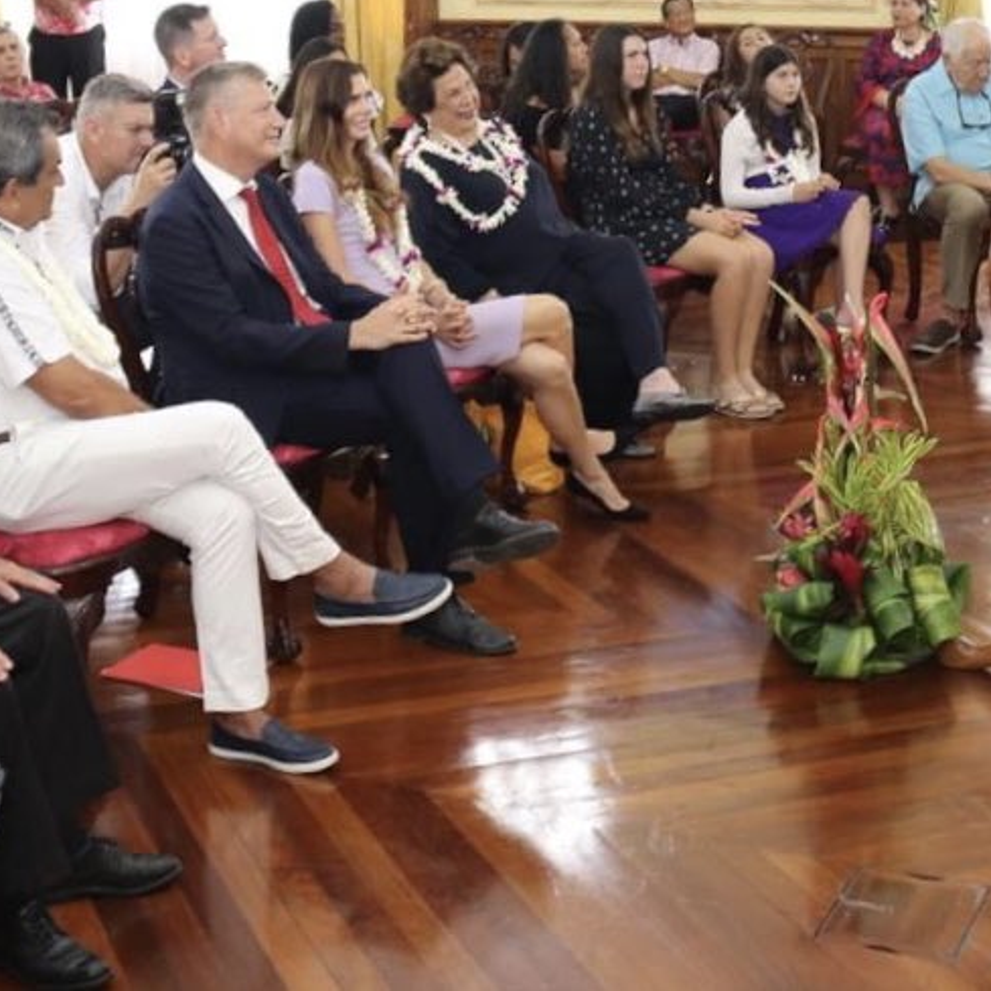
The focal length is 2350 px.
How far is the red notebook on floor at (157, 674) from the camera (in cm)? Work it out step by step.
Edges: (99, 672), (203, 693)
Physical span ≈ 19.5 cm
Span in the image = √((203 - 99)² + (693 - 672)²) = 106 px
Depth = focal length × physical span / span in the image = 2350 × 19.5 / 106 = 432.3 cm
